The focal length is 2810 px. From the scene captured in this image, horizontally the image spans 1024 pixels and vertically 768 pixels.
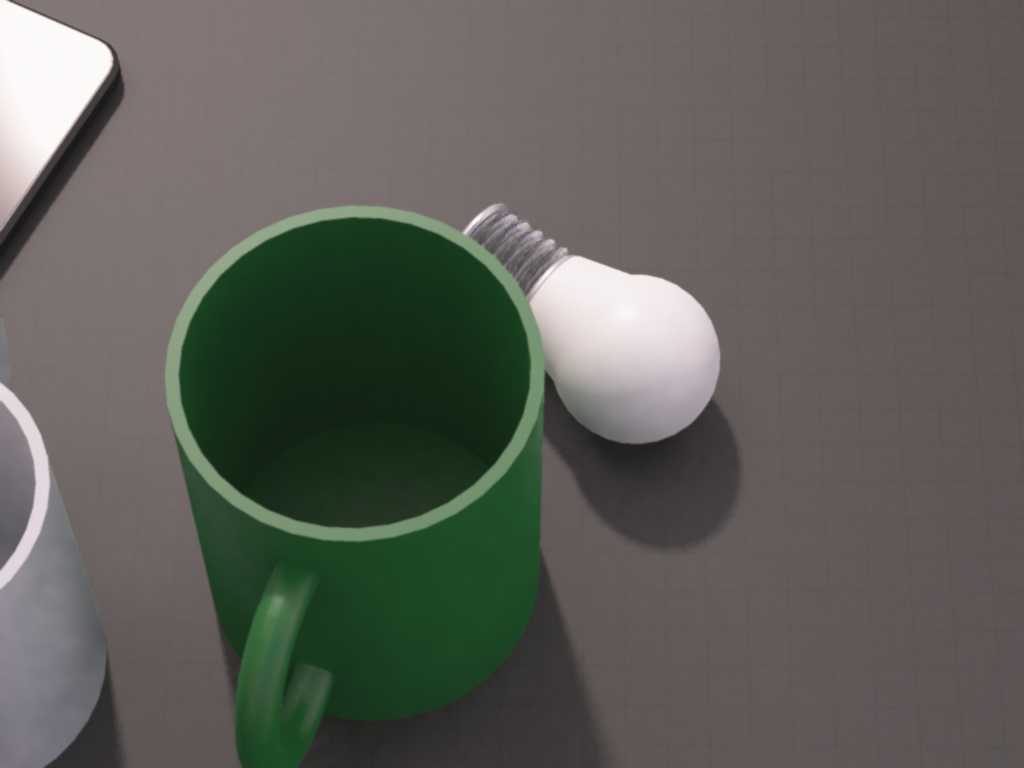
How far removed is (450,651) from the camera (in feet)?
2.180

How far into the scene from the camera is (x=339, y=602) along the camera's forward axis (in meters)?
0.626

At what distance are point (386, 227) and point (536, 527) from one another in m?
0.083

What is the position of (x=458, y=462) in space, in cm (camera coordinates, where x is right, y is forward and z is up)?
(-1.4, 71.9, -2.0)

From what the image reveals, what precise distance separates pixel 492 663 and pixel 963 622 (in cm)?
11.9

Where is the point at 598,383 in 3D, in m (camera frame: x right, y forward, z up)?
(0.021, 0.695, 0.000)

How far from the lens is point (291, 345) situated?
67.7 centimetres

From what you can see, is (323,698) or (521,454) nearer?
(521,454)

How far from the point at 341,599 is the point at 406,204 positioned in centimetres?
16.6

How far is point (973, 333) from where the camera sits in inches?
29.17

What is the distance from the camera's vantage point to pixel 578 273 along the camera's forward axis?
709 millimetres

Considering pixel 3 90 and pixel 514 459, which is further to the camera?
pixel 3 90

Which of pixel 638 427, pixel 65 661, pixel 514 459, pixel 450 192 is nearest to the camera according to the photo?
pixel 514 459

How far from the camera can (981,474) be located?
0.722m

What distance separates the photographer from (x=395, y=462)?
719 millimetres

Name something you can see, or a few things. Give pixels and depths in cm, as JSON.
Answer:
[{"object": "mug", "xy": [360, 430], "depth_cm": 72.3}]

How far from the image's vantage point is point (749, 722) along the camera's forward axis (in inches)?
27.18

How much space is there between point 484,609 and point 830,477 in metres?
0.113
